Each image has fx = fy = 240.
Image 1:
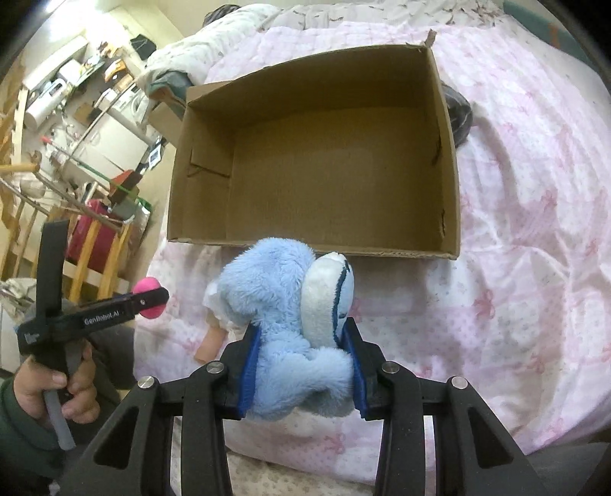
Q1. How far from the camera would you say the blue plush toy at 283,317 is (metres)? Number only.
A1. 0.107

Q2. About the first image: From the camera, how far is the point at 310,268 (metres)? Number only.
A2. 0.111

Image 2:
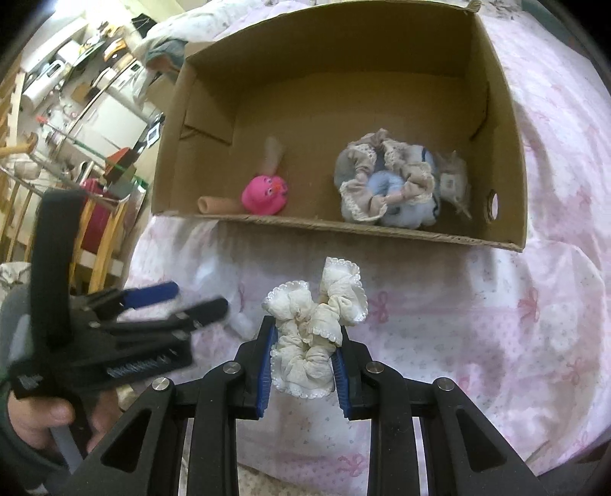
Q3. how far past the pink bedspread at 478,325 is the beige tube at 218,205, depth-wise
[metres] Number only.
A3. 0.105

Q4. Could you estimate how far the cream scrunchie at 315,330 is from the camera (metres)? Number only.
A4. 0.101

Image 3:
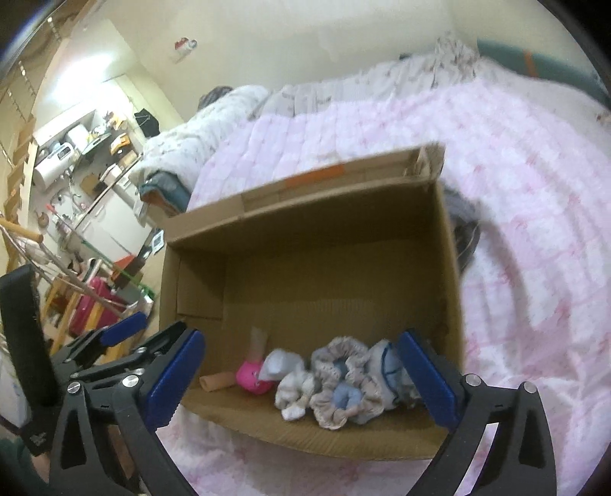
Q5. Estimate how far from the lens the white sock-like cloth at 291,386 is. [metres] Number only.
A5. 0.186

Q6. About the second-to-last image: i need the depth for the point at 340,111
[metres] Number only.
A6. 0.201

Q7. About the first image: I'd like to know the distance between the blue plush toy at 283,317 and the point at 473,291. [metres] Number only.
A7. 0.164

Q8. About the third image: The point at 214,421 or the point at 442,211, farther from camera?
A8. point at 214,421

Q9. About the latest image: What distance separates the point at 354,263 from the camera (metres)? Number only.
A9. 0.246

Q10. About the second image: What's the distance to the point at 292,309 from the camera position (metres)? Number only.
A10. 0.113

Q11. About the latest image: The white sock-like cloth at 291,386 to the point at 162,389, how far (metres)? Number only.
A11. 0.143

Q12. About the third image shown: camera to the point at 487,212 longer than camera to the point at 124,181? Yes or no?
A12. No

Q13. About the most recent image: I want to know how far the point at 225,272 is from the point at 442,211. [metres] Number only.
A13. 0.286

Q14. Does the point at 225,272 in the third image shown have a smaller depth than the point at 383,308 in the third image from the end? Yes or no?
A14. No

